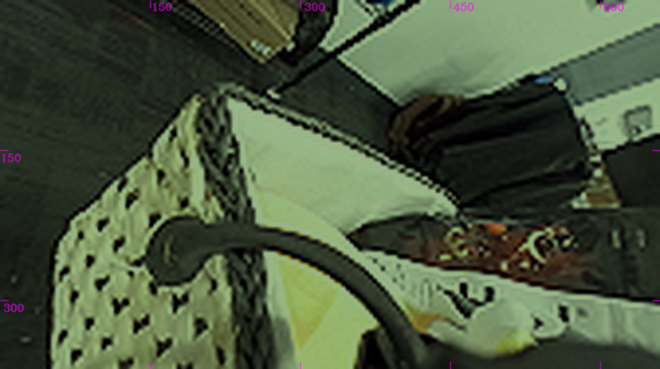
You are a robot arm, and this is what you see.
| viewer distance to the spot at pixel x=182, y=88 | 45.0 inches. |
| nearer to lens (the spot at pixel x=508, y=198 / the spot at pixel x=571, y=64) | The spot at pixel x=508, y=198. |
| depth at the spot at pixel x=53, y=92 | 33.6 inches. |
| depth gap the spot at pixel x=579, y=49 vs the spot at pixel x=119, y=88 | 29.0 inches. |
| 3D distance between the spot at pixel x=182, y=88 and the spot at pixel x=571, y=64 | 77.3 inches. |
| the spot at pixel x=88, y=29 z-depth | 37.8 inches. |
